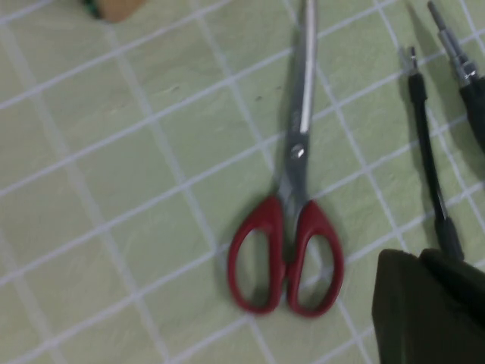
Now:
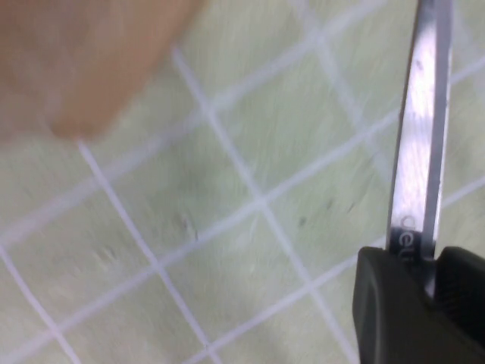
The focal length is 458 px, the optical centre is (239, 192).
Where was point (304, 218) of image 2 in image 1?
[260, 95]
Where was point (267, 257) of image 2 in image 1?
[231, 121]
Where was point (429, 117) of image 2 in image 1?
out of view
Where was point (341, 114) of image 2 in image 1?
[291, 21]
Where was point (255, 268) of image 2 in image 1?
[222, 129]
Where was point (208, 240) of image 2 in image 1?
[189, 104]
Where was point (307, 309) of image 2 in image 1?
[258, 163]
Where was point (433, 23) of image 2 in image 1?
out of view
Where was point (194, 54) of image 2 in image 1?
out of view
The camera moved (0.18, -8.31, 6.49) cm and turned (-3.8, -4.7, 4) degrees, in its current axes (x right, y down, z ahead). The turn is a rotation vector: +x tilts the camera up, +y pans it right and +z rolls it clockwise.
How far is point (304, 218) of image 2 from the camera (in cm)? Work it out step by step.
Match in image 1: (260, 95)
Lens distortion: small
With the camera's turn undone = (260, 95) rotated by (3.8, 4.7, -4) degrees = (290, 59)
Disparity in y = 59 - 218 = -159 px
Pixels from centre = 59 - 192 = -133 px
Depth = (focal length * move down - pixels from centre * move ahead) / disparity = (458 * (-8.31) - (-133) * 6.49) / (-159) = (-3805.98 - (-863.17)) / (-159) = -2942.81 / (-159) = 18.5 cm
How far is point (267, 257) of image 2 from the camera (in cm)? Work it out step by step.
Match in image 1: (231, 121)
Lens distortion: small
With the camera's turn undone = (231, 121) rotated by (3.8, 4.7, -4) degrees = (263, 89)
Disparity in y = 89 - 257 = -168 px
Pixels from centre = 89 - 192 = -103 px
Depth = (focal length * move down - pixels from centre * move ahead) / disparity = (458 * (-8.31) - (-103) * 6.49) / (-168) = (-3805.98 - (-668.47)) / (-168) = -3137.51 / (-168) = 18.7 cm
